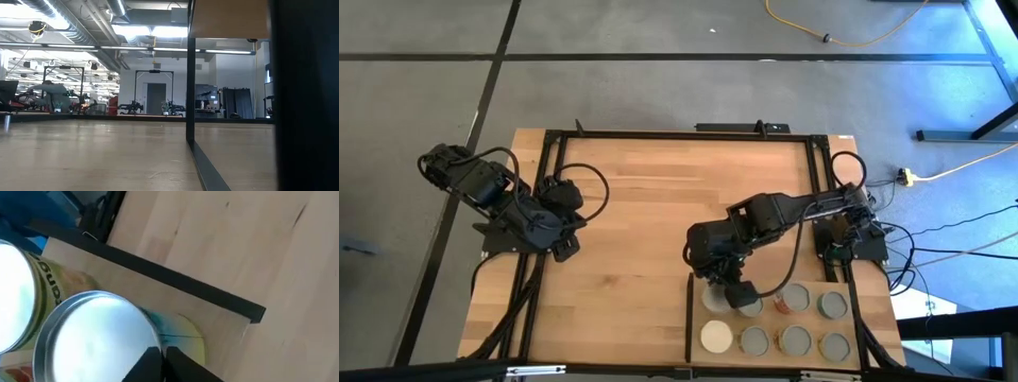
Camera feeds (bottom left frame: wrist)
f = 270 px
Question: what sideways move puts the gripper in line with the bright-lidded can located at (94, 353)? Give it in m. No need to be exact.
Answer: 0.03 metres left

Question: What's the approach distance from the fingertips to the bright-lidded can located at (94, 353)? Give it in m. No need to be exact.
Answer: ~0.02 metres

